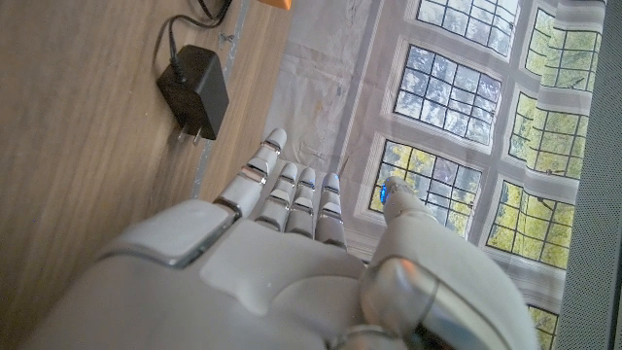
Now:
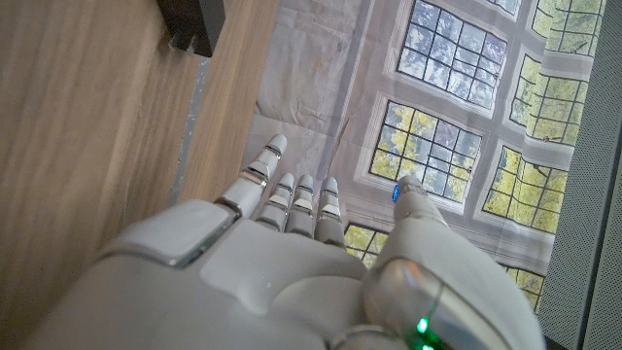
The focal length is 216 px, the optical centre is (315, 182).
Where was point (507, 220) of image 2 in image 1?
[513, 255]
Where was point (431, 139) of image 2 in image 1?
[430, 175]
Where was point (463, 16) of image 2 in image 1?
[456, 59]
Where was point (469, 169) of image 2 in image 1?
[471, 204]
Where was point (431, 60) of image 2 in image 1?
[427, 101]
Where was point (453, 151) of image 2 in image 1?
[453, 186]
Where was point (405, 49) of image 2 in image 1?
[401, 91]
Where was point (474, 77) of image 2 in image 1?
[471, 115]
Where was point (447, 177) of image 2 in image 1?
[448, 212]
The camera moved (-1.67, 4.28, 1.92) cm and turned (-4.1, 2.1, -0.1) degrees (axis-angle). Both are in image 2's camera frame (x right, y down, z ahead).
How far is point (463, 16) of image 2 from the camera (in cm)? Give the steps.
Match in image 1: (456, 59)
Lens distortion: small, but non-square pixels can throw off triangulation
Estimated depth ≈ 52.6 cm
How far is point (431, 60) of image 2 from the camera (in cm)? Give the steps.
Match in image 1: (427, 101)
Lens distortion: small, but non-square pixels can throw off triangulation
Estimated depth ≈ 51.8 cm
